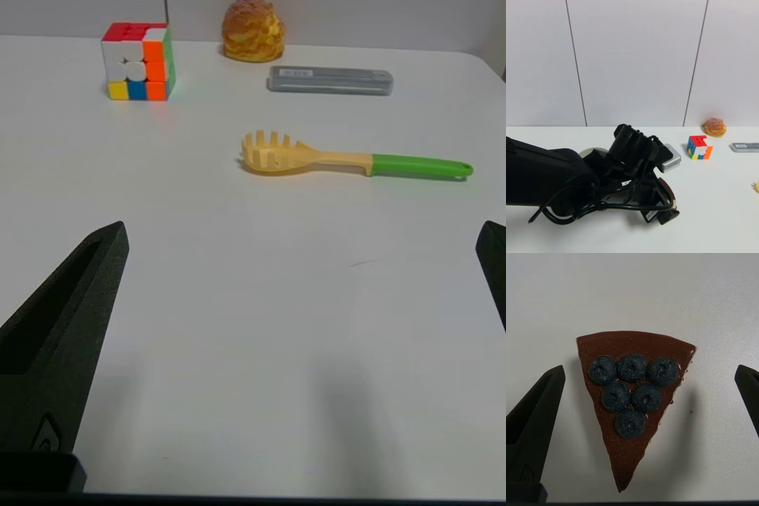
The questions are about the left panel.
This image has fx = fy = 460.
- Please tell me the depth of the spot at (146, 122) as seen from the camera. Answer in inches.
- roughly 17.6 inches
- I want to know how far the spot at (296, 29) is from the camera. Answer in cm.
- roughly 61.4 centimetres
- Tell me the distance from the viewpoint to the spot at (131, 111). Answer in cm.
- roughly 46.4 centimetres
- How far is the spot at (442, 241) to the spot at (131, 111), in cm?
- roughly 32.3 centimetres
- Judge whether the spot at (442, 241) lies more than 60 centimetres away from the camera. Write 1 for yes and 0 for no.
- 0
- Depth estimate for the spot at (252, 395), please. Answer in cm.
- roughly 22.8 centimetres
